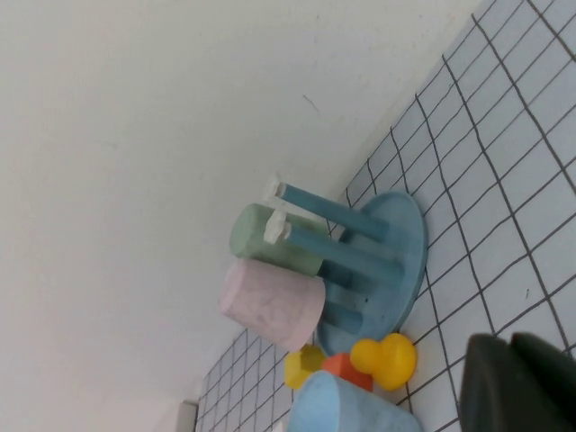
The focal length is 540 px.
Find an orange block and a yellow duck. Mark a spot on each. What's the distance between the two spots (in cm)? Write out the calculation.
Orange block: at (338, 364), depth: about 41.3 cm
Yellow duck: at (389, 359), depth: about 38.1 cm
Gap across the image: about 3.4 cm
Depth gap = 41.3 - 38.1 = 3.2 cm
Total distance = sqrt(gap across the image^2 + depth gap^2) = sqrt(3.4^2 + 3.2^2) = 4.7 cm
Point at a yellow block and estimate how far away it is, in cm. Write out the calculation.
Location: (301, 364)
Edge pixels: (284, 379), (319, 348)
Apparent span = sqrt((319 - 284)^2 + (379 - 348)^2) = 47 px
True span: about 4.1 cm
Distance from the camera = focal length * true span / apparent span = 540 * 4.1 / 47 = 47.1 cm
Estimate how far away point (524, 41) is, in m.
0.406
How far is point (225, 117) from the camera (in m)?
0.532
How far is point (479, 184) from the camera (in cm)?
39.3
